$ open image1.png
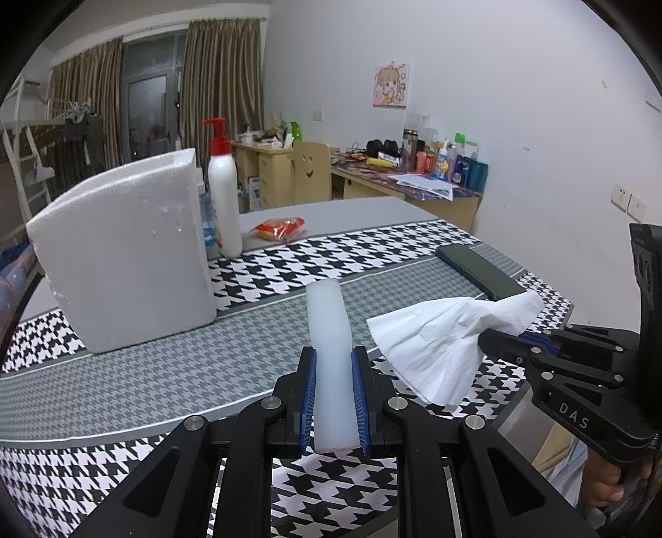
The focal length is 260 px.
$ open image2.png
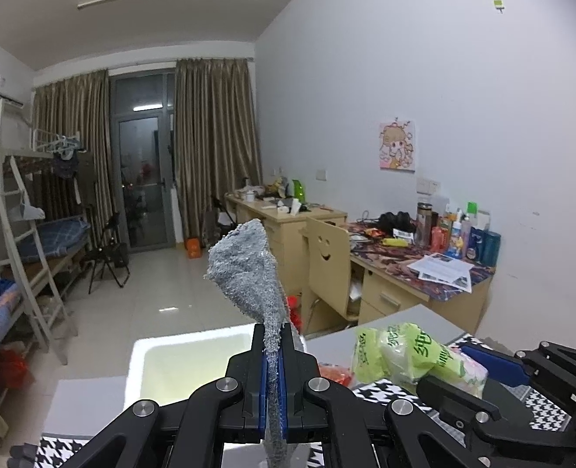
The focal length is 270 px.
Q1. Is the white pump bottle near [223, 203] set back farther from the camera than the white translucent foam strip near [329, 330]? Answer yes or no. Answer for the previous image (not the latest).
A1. yes

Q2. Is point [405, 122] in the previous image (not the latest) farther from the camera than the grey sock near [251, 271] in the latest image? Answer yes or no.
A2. yes

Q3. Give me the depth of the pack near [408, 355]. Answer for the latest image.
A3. roughly 12.2 centimetres

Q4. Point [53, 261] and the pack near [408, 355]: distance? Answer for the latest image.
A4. roughly 297.4 centimetres

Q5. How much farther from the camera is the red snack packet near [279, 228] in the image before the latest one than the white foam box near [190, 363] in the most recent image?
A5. 8.9 centimetres

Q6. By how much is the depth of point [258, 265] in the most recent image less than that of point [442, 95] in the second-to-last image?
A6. 83.2 centimetres

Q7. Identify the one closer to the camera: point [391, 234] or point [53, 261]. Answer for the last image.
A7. point [391, 234]

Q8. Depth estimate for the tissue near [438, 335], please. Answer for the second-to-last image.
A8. roughly 16.3 centimetres

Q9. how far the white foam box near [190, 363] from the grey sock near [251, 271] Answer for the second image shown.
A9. roughly 26.4 centimetres

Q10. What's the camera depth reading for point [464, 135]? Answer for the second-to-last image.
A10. roughly 94.8 centimetres

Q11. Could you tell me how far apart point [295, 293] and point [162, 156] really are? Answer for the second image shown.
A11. roughly 273.1 centimetres

